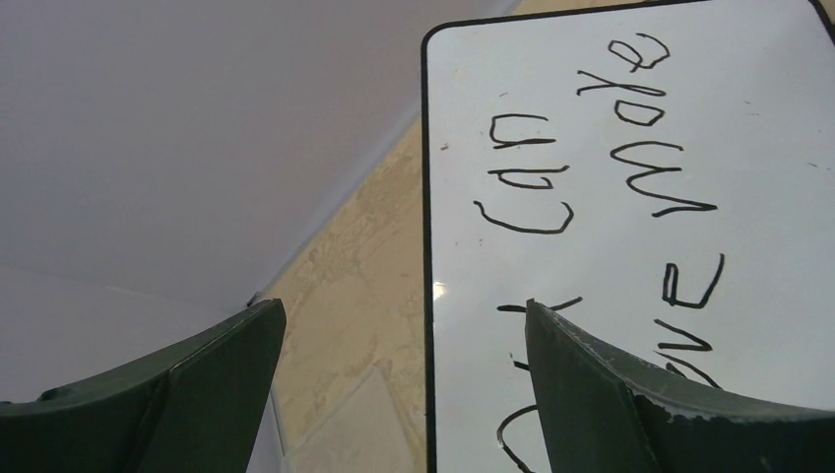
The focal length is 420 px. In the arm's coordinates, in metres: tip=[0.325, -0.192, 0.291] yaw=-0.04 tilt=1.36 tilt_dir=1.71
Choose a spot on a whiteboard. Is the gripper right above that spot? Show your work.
Whiteboard: at (659, 101)
Going straight down, the gripper lands at: (629, 386)
Error right in the picture ≈ 0.084 m
Error up in the picture ≈ 0.176 m
Picture right, in the arm's axes = (cos(yaw), sin(yaw)) = (cos(-0.04), sin(-0.04)) = (0.999, -0.040)
Picture up, in the arm's axes = (-sin(yaw), cos(yaw)) = (0.040, 0.999)
Move = error right × picture right + error up × picture up = 0.084 × (0.999, -0.040) + 0.176 × (0.040, 0.999) = (0.091, 0.172) m
Target = tip + move = (0.325, -0.192) + (0.091, 0.172) = (0.416, -0.020) m
Length of the move = √(0.091² + 0.172²) = 0.195 m
Lined up (within 0.02 m)? 0.195 ≥ 0.02, so no
